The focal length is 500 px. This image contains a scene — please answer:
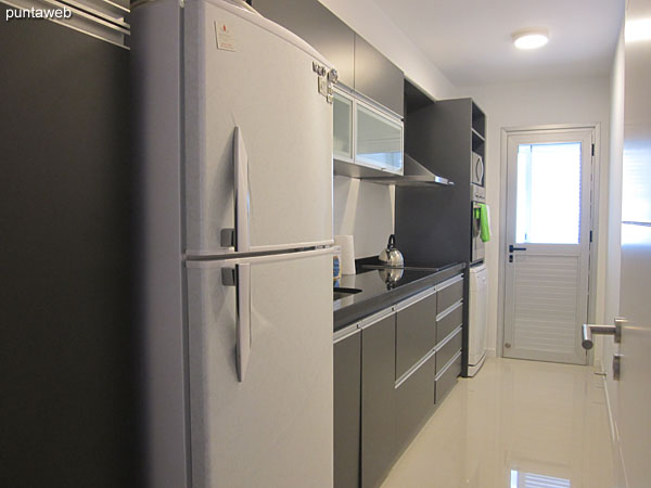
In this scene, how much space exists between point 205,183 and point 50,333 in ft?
1.39

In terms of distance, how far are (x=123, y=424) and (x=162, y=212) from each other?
482 millimetres

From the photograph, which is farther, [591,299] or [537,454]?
[591,299]

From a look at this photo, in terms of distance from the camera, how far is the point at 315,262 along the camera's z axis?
1.50 m

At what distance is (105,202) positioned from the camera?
3.41 ft

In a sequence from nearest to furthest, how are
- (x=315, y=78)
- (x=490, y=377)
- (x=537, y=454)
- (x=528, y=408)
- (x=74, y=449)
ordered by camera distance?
(x=74, y=449) < (x=315, y=78) < (x=537, y=454) < (x=528, y=408) < (x=490, y=377)

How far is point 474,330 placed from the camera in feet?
14.3

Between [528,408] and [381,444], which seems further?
[528,408]

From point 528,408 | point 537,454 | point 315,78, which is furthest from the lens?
point 528,408

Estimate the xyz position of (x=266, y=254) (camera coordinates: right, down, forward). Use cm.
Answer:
(-15, 3, 127)

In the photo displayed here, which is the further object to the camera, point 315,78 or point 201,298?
point 315,78

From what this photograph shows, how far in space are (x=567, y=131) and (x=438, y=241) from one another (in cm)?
186

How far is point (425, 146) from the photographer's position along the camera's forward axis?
438cm

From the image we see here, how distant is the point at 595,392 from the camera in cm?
408

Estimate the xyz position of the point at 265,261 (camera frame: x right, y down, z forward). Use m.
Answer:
(-0.15, 0.05, 1.26)

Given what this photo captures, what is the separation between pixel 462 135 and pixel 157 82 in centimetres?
352

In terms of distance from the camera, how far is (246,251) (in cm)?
118

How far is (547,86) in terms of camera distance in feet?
16.1

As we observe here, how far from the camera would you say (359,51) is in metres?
2.49

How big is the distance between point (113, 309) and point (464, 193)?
359 centimetres

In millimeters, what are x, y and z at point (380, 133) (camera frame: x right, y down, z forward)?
(312, -626, 2844)

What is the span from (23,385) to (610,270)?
4203 millimetres

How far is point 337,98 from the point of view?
231 centimetres
